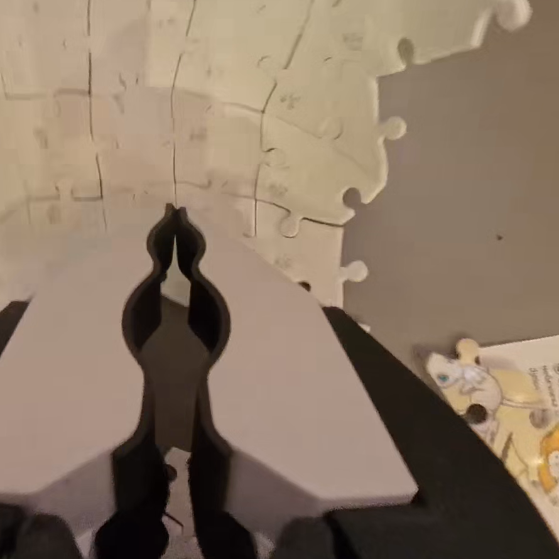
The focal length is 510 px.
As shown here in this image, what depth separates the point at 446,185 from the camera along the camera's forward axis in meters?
0.16

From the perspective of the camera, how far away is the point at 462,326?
15.8 centimetres

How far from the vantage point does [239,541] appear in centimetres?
14.6

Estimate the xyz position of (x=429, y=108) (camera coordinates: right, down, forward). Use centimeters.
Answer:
(4.3, -5.2, 16.3)

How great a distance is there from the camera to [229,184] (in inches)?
5.67

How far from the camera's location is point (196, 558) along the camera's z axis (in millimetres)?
146

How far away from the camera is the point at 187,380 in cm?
15.2

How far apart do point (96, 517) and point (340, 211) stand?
10.0 centimetres

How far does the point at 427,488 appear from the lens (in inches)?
2.81

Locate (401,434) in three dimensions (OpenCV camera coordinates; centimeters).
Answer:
(1.6, 2.2, 7.8)

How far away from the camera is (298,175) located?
0.14 m

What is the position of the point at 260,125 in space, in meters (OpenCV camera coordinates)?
(-0.006, -0.042, 0.137)

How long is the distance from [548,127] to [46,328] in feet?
0.49

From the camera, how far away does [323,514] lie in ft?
0.22
